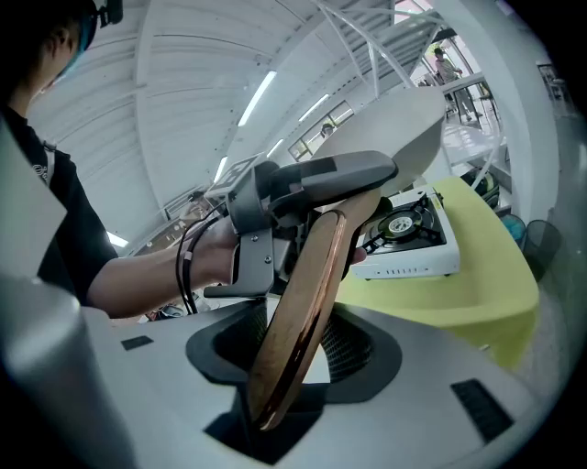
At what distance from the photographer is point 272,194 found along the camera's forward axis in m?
0.128

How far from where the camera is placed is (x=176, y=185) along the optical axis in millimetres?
2943

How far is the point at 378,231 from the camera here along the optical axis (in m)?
0.370

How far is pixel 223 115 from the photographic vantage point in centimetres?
206.5

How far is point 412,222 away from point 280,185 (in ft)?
1.264

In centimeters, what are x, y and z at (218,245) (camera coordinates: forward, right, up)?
(13.4, -7.7, -1.3)

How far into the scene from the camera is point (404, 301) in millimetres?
258

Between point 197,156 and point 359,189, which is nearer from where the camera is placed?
point 359,189

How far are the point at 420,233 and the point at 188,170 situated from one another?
4260 mm

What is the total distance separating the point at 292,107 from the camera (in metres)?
3.387

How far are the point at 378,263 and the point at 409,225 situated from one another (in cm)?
13.9

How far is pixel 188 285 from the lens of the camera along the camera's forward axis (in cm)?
12.0

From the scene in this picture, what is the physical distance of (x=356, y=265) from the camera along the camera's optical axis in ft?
1.165

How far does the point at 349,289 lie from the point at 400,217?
0.888 ft

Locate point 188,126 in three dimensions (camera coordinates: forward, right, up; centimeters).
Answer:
(169.4, -180.1, 186.5)

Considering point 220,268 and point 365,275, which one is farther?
point 365,275

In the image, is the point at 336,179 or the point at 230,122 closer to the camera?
the point at 336,179
